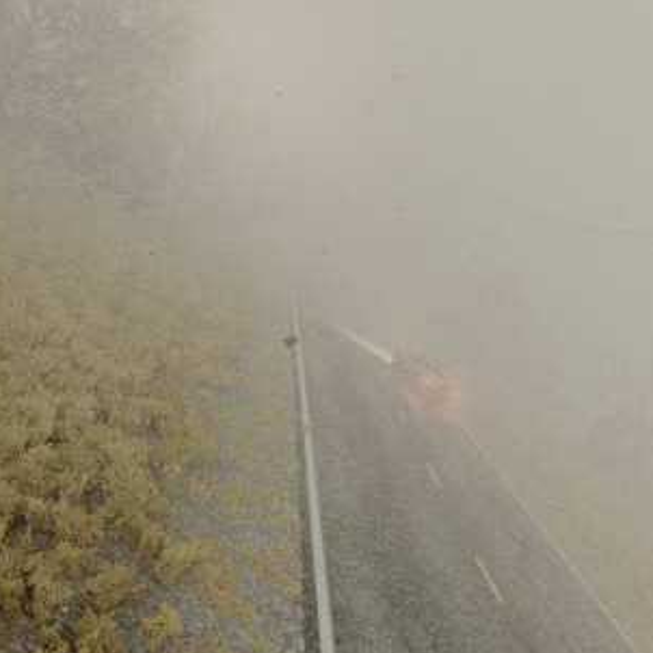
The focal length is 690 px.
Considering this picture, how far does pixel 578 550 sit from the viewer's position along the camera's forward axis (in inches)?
755

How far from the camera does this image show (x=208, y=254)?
3348 centimetres

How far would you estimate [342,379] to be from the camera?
23181mm

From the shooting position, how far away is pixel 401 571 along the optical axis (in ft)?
36.6

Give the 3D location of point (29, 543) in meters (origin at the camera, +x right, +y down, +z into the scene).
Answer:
(-3.36, 2.47, 7.46)

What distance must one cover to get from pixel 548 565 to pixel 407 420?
7324 mm

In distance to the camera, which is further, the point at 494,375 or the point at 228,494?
the point at 494,375

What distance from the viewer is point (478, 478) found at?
65.3ft

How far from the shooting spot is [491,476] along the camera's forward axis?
21203mm

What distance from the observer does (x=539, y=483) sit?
2488 centimetres

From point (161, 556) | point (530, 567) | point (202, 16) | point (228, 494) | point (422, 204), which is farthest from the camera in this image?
point (422, 204)

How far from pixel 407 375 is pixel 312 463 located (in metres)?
15.5

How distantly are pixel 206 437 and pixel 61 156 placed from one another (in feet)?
69.0

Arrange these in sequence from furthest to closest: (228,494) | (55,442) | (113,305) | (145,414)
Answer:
1. (113,305)
2. (145,414)
3. (228,494)
4. (55,442)

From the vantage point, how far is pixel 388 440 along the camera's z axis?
61.0 ft

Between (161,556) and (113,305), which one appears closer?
(161,556)

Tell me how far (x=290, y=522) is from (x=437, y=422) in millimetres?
14170

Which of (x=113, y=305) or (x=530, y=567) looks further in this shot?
(x=113, y=305)

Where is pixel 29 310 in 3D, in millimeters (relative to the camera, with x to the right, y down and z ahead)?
(-6340, -297, 14450)

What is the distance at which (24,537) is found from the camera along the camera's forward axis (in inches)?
299
